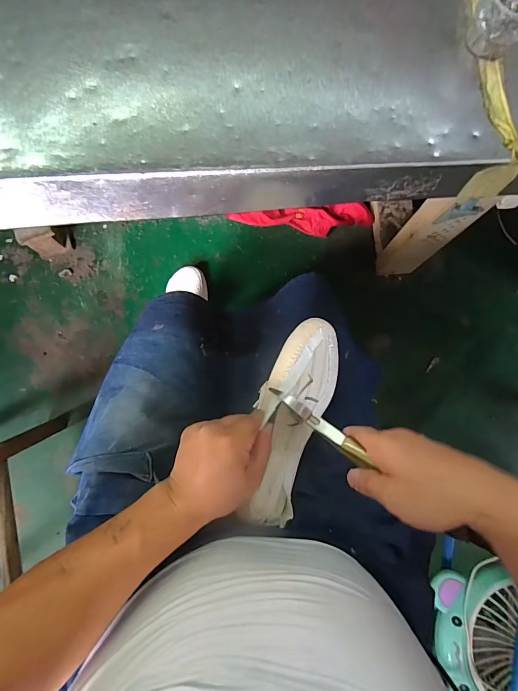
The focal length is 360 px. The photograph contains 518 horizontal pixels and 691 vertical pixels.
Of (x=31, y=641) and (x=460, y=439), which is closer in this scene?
(x=31, y=641)

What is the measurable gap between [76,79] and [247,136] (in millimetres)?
174

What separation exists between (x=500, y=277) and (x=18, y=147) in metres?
1.131

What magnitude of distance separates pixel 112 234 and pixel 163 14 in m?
0.779

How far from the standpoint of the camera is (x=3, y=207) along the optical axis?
0.356 metres

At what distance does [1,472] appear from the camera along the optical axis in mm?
748

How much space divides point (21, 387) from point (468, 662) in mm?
1171

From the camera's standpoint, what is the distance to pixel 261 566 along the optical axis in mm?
316

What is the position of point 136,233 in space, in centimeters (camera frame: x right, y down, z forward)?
(-35.8, -32.8, 106.6)

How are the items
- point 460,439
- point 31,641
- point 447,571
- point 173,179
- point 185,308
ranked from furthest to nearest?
point 460,439 → point 447,571 → point 185,308 → point 173,179 → point 31,641

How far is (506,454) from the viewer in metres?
0.977

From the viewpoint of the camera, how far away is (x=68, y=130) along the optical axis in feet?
1.137

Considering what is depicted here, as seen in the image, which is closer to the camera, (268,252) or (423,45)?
(423,45)

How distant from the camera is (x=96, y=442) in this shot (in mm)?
430

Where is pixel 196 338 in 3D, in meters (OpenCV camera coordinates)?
(-0.088, -0.010, 0.512)

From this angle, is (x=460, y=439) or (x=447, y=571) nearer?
(x=447, y=571)

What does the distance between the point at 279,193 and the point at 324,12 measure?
18.7 cm

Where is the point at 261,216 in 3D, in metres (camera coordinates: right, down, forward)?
(0.007, -0.374, 1.056)

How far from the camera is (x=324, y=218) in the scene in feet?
3.389

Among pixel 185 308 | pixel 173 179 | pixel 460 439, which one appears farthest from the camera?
pixel 460 439

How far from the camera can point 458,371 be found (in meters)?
0.998

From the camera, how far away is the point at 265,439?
0.373m

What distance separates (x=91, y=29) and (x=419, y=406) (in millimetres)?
1023
